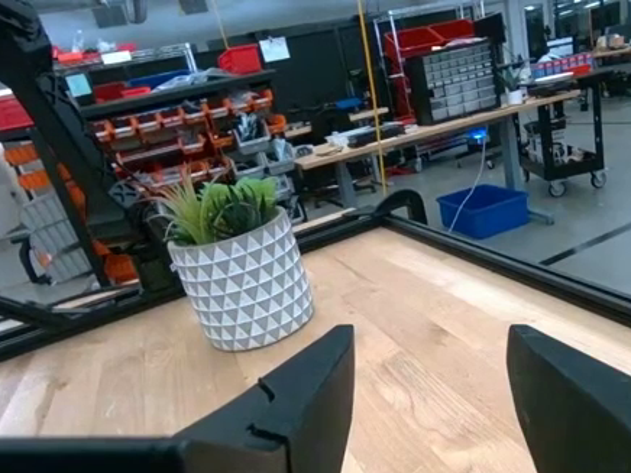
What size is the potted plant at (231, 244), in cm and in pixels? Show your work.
Real span ≈ 17.8 cm
Edges: (211, 182), (265, 344)
Span in pixels = √((265 − 211)² + (344 − 182)²) = 171 px
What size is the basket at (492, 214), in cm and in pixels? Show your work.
Real span ≈ 53.3 cm
Edges: (441, 220), (526, 202)
Span in pixels = √((526 − 441)² + (220 − 202)²) = 87 px
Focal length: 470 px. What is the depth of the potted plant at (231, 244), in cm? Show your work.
Distance from the camera = focal length × real span / span in pixels = 470 × 17.8 / 171 = 48.9 cm
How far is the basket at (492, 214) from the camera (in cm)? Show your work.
Distance from the camera = focal length × real span / span in pixels = 470 × 53.3 / 87 = 287.9 cm
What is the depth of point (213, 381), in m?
0.456
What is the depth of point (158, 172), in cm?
202.3
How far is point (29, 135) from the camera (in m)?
2.109
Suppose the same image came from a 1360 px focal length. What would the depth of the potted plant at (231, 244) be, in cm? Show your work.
Distance from the camera = focal length × real span / span in pixels = 1360 × 17.8 / 171 = 141.6 cm
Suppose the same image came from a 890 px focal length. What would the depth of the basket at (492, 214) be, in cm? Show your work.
Distance from the camera = focal length × real span / span in pixels = 890 × 53.3 / 87 = 545.3 cm
